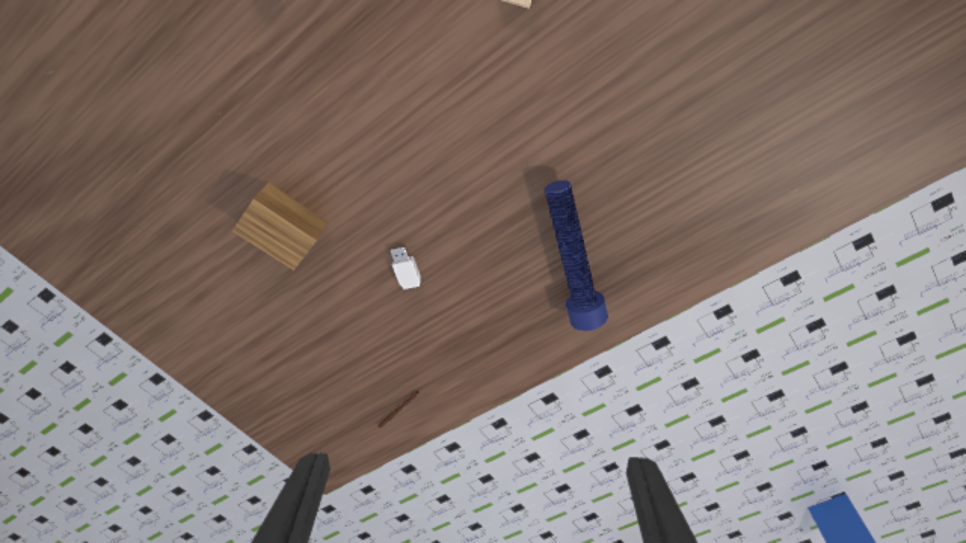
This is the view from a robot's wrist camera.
my fingertips and the bolt seen at column 574, row 260, less than 60cm apart? Write 1 for yes and 0 for no.

1

Lateral offset direction of the USB stick seen at column 405, row 267 relative to the TCP: left or right?

left

Which direction and how far sideways to align the fingertips with the block seen at column 279, row 225? Report lengths in centimetres. Round it.

left by 15

